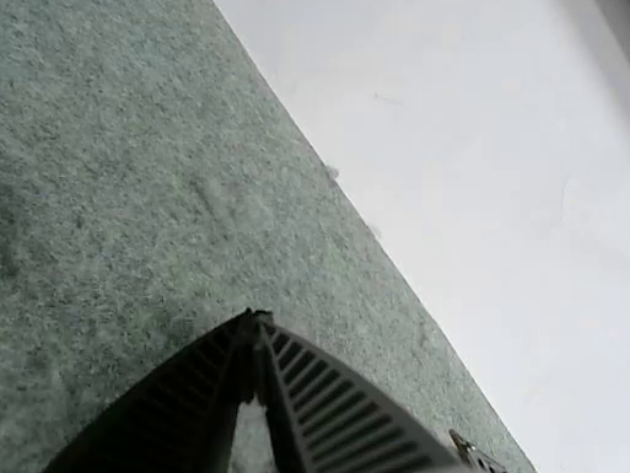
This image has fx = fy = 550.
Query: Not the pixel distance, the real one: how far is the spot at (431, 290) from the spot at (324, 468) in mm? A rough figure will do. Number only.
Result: 418
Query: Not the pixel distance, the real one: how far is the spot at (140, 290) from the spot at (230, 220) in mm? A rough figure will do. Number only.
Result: 89
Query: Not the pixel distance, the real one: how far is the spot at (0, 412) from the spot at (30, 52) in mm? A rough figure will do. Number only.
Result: 166
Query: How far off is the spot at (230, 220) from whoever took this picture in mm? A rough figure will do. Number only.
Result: 316
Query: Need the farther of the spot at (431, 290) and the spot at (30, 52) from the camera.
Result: spot at (431, 290)
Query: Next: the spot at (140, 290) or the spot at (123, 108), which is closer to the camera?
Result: spot at (140, 290)
